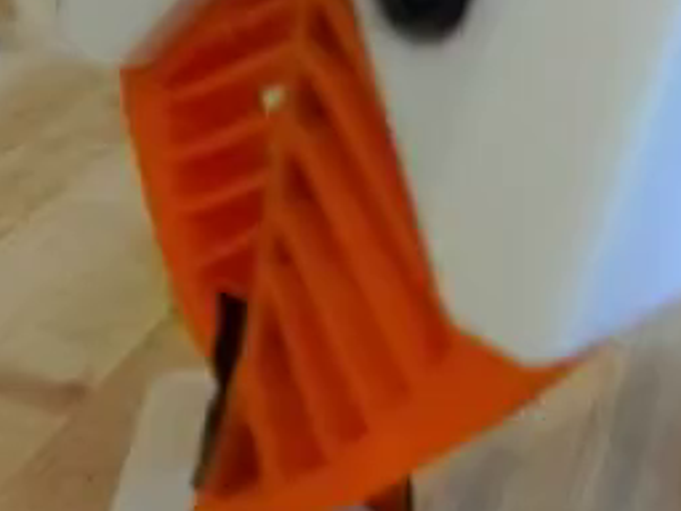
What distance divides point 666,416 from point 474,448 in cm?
8.6

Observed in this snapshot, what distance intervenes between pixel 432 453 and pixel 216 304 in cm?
5.1

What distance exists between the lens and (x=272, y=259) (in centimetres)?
12.4

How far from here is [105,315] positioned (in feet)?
1.366

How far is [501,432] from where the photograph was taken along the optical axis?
380 millimetres

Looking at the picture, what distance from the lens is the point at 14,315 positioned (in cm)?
41.2

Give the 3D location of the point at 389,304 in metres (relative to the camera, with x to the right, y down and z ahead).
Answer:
(0.006, 0.006, 0.112)

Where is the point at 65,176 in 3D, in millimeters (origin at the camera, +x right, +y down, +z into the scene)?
(-137, -39, 496)

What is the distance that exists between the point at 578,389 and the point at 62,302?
0.222 m

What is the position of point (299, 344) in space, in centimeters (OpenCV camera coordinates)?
(-0.5, 1.1, 12.3)

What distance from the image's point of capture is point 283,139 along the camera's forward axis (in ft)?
0.388

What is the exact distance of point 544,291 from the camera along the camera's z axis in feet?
0.295

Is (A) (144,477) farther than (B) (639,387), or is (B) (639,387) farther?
(B) (639,387)

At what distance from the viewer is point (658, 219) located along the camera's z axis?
0.089m

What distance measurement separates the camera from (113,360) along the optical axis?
39.5cm

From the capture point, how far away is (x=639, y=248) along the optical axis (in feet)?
0.292

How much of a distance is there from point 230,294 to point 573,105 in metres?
0.079

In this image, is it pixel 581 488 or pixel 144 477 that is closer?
pixel 144 477

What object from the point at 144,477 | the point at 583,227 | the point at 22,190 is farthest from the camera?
the point at 22,190

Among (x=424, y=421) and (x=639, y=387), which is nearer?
(x=424, y=421)

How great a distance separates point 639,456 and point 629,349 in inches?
2.52

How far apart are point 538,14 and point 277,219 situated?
1.88 inches

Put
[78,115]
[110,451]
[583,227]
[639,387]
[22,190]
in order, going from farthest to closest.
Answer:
[78,115], [22,190], [639,387], [110,451], [583,227]
